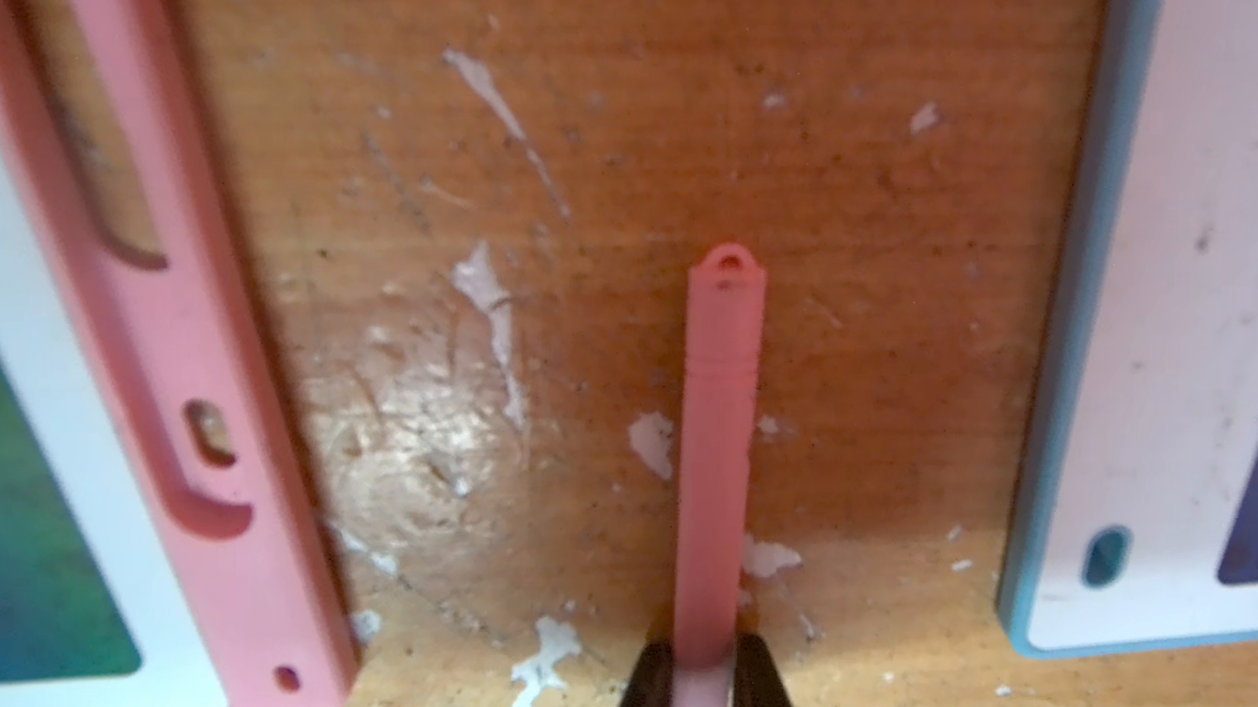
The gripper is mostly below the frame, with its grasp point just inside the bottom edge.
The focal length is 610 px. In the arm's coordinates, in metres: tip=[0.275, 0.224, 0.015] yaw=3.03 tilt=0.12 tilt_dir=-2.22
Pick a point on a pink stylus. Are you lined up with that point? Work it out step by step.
Pink stylus: pixel (717, 455)
Spot straight below the gripper: (713, 677)
Error right in the picture ≈ 0.001 m
Error up in the picture ≈ 0.040 m
Picture right, in the arm's axes = (cos(yaw), sin(yaw)) = (cos(3.03), sin(3.03)) = (-0.994, 0.111)
Picture up, in the arm's axes = (-sin(yaw), cos(yaw)) = (-0.111, -0.994)
Move = error right × picture right + error up × picture up = 0.001 × (-0.994, 0.111) + 0.040 × (-0.111, -0.994) = (-0.005, -0.040) m
Target = tip + move = (0.275, 0.224) + (-0.005, -0.040) = (0.270, 0.184) m
Length of the move = √((-0.005)² + (-0.040)²) = 0.040 m
Lined up (within 0.02 m)? 0.040 ≥ 0.02, so no
